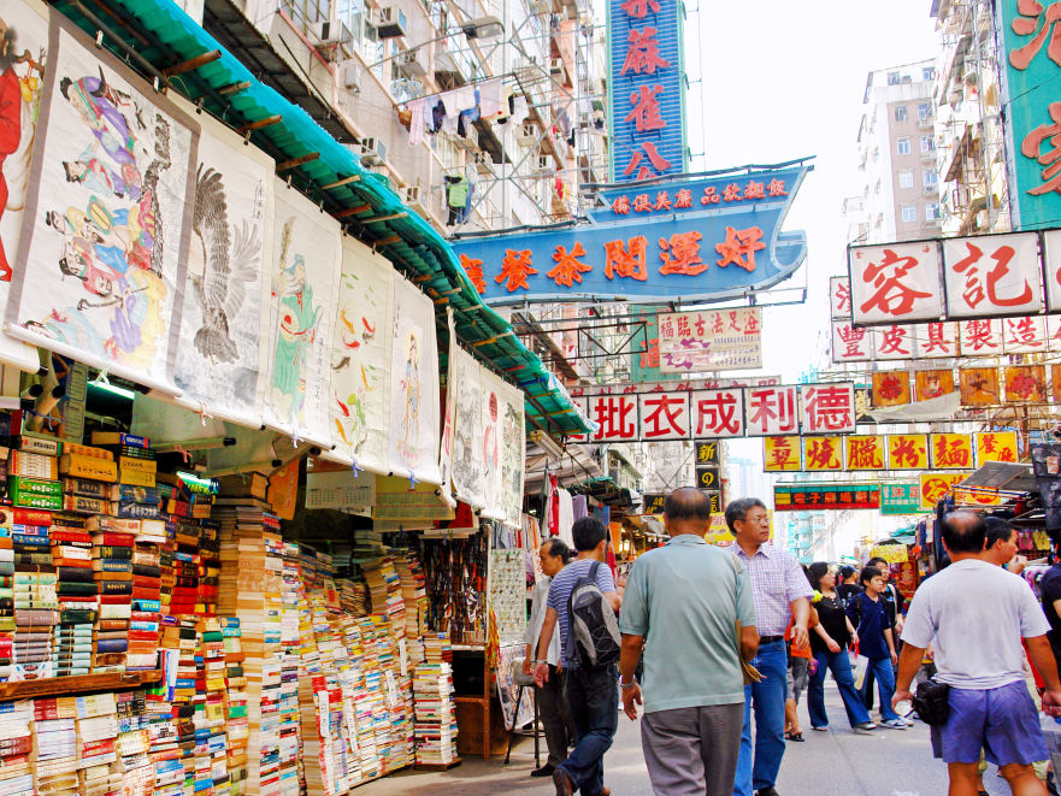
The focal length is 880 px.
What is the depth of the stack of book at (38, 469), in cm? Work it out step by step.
Edge pixels: (36, 437), (36, 509)
Physical size ≈ 35.0 cm
Size in the image = 509 − 437 = 72 px
Depth = focal length × physical size / size in the image = 880 × 35.0 / 72 = 427.8 cm
